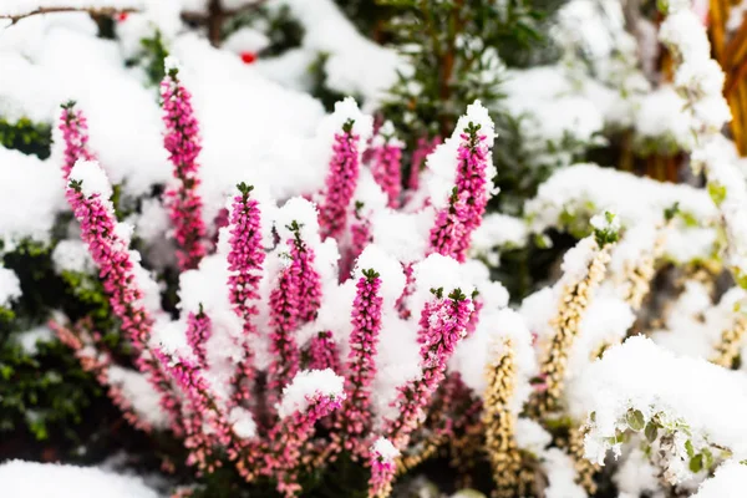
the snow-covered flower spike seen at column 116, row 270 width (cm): 1.4
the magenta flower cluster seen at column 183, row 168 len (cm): 8.4
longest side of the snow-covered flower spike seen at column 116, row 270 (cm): 11.1
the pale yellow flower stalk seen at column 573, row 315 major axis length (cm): 8.8
